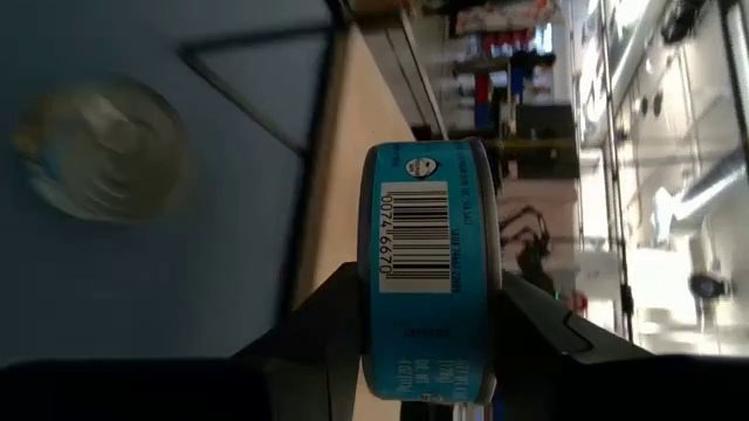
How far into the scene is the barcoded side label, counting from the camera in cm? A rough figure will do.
9 centimeters
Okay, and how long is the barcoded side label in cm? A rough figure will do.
3 centimeters
